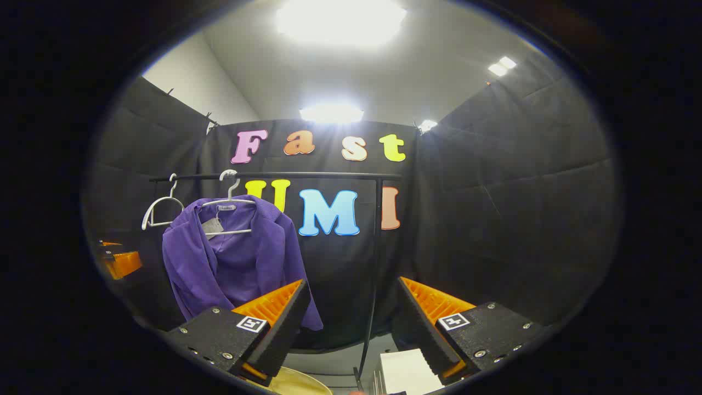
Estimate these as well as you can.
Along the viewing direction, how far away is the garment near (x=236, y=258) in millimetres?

about 399 millimetres

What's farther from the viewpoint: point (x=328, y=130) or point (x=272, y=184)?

point (x=328, y=130)

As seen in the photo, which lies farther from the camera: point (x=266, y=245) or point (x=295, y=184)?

point (x=295, y=184)

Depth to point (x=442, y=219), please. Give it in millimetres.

about 927 millimetres

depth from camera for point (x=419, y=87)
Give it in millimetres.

about 1740 millimetres

